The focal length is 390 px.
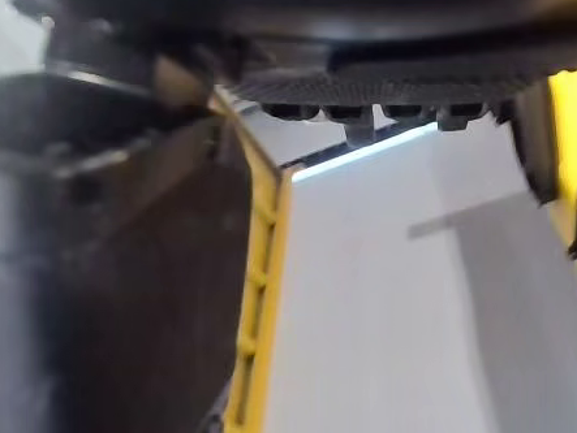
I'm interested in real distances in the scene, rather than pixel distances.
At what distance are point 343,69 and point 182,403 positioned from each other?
0.056m

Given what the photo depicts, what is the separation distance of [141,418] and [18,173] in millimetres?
35

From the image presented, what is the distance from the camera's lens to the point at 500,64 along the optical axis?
55 millimetres

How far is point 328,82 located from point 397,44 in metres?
0.014

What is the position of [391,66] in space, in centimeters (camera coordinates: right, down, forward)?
(1.6, -2.3, 5.9)

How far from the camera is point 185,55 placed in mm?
59

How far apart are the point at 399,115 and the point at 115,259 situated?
72mm

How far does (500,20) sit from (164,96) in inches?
1.86

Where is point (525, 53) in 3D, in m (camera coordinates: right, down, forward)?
(0.034, -0.023, 0.052)

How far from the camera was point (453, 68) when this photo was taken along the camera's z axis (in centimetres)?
5.8

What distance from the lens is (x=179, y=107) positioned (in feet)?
0.188

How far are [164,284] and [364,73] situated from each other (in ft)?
0.141

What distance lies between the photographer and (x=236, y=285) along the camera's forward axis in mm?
71

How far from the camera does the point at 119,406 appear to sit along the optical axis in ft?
0.176

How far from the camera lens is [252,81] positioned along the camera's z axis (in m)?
0.067

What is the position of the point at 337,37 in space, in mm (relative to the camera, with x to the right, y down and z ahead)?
(7, -25, 55)

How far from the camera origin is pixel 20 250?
0.147 ft

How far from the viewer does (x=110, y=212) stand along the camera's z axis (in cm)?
4.8
